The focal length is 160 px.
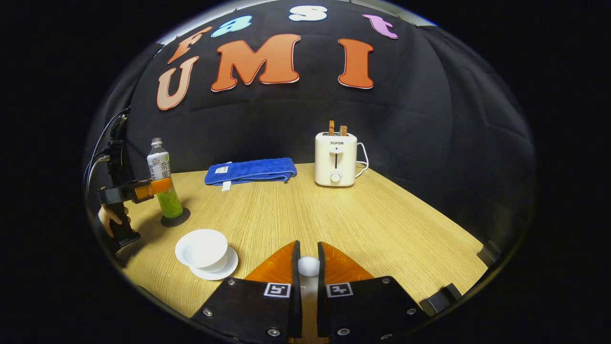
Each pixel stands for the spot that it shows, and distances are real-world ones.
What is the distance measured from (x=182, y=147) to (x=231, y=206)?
21.28 inches

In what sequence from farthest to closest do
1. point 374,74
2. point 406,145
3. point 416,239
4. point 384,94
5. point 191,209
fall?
point 406,145 → point 384,94 → point 374,74 → point 191,209 → point 416,239

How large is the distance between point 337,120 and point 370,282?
64.8cm

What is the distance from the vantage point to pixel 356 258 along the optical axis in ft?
0.613

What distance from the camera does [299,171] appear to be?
0.620 meters

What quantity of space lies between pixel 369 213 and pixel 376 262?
5.86 inches

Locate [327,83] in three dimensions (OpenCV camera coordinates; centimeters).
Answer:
(8.6, -43.1, 51.6)

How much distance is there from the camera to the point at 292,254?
11.4 centimetres

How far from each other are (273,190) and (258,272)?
38.0cm

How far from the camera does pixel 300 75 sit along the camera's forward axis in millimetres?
491

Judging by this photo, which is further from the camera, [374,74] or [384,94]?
[384,94]

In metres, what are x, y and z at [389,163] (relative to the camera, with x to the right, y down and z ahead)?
(0.415, -0.076, 0.678)

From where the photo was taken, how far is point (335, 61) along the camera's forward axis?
45.8cm

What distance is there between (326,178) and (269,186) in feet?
0.614

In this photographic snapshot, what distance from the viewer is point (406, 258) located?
164 millimetres

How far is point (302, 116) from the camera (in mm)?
587

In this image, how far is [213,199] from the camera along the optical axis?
0.381m

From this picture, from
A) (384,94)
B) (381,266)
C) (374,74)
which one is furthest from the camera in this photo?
(384,94)

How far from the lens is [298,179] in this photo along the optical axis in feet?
1.784

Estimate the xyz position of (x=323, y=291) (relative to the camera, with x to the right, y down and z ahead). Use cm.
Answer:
(1.0, 7.6, 6.5)

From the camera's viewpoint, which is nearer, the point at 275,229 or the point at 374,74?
the point at 275,229

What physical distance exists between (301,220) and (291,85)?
561 mm

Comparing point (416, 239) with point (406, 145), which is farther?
point (406, 145)
